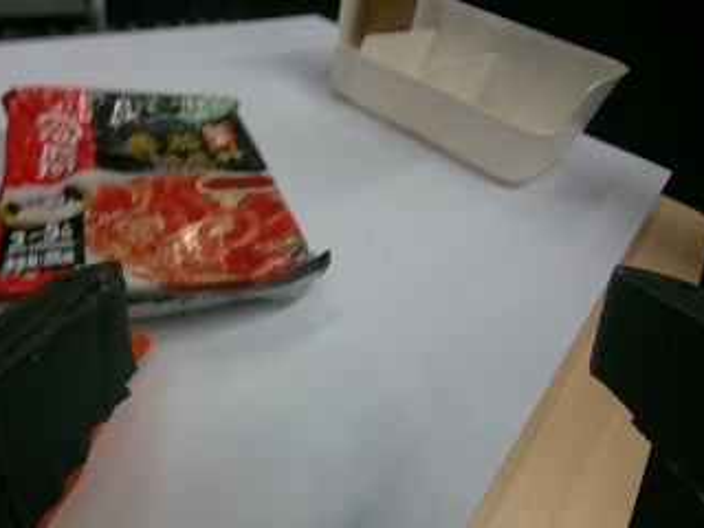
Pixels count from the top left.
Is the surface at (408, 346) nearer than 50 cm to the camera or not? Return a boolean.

true

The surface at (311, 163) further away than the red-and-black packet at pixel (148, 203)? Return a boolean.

true

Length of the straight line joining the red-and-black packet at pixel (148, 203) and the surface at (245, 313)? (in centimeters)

about 7.0 cm

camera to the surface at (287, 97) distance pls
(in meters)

about 0.444 m

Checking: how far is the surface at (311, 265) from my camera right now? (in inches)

about 8.8 in

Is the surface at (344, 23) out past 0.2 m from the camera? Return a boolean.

true

